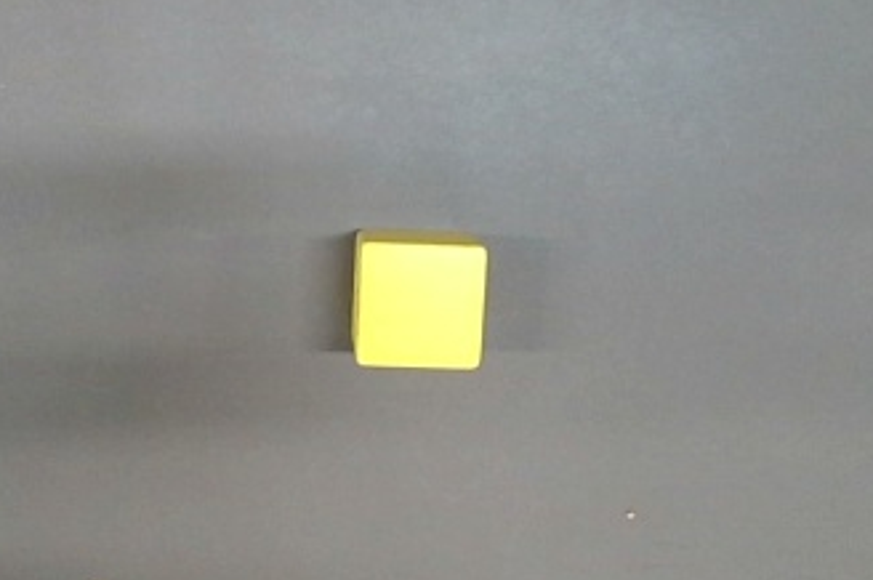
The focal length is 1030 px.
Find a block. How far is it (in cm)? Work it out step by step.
Location: (424, 299)
Endpoints: (353, 299), (486, 306)
Size in pixels = sqrt((486 - 353)^2 + (306 - 299)^2) = 133 px
Physical size: about 5.2 cm
Distance = focal length * physical size / size in pixels = 1030 * 5.2 / 133 = 40.3 cm
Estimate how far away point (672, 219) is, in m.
0.449
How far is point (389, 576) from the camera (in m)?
0.470
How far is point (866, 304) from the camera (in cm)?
45.5
